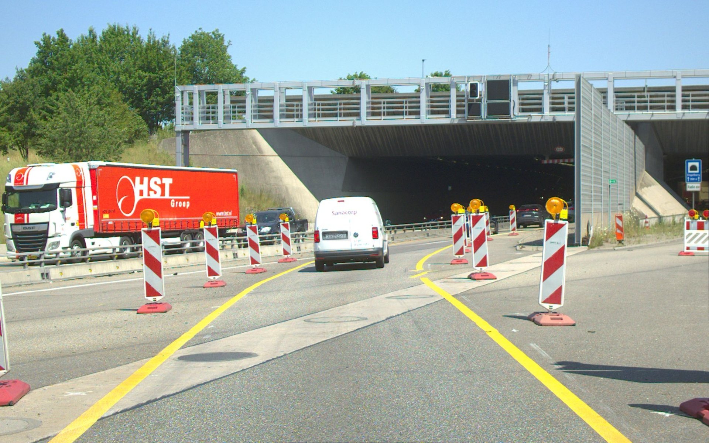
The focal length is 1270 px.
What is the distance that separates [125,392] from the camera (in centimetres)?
987

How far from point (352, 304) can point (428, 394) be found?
893 cm

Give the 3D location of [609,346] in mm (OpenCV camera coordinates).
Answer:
(2657, 1327, 13091)

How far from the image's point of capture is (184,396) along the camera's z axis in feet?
31.6

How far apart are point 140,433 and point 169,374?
2879 millimetres

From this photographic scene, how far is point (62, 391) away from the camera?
10002mm

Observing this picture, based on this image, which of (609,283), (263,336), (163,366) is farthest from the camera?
(609,283)

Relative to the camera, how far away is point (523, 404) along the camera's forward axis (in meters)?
9.41

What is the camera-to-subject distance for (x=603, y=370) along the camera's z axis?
11.2 meters

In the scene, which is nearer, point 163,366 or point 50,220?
point 163,366

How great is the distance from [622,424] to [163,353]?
551 cm

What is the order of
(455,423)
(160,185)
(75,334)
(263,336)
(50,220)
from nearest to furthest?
1. (455,423)
2. (263,336)
3. (75,334)
4. (50,220)
5. (160,185)

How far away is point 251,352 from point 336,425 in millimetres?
4064

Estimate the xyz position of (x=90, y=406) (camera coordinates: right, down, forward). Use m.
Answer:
(-1.91, 1.37, 9.21)

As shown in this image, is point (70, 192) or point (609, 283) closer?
point (609, 283)

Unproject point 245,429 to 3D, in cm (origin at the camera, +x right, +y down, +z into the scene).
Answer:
(-70, 139, 834)

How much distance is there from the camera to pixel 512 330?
14489mm

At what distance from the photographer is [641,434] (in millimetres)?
8336

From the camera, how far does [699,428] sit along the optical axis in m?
8.47

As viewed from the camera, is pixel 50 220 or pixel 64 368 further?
pixel 50 220

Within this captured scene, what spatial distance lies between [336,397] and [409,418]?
46.5 inches

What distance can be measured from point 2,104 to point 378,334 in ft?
228

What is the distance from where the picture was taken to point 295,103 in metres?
77.7
